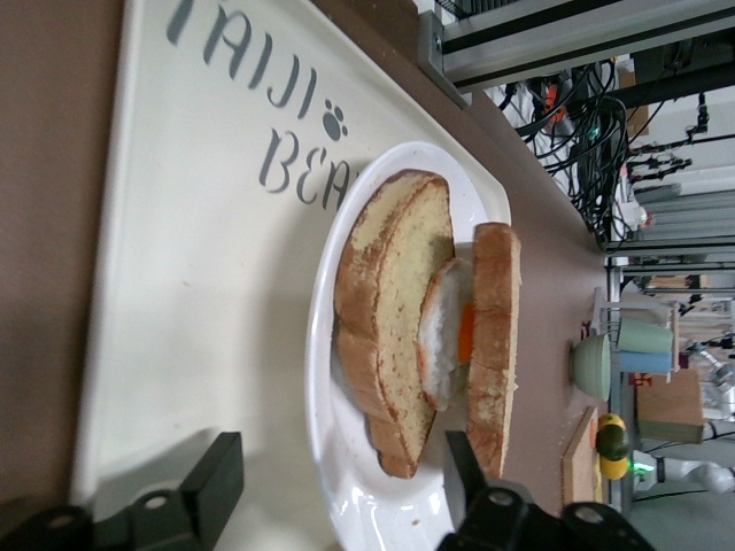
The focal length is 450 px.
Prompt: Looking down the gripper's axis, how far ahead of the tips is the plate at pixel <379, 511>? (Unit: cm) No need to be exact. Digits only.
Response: 4

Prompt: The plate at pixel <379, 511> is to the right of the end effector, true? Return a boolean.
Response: True

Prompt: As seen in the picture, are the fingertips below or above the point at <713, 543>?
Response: Above

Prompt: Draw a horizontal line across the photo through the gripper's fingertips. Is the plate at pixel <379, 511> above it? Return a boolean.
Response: False

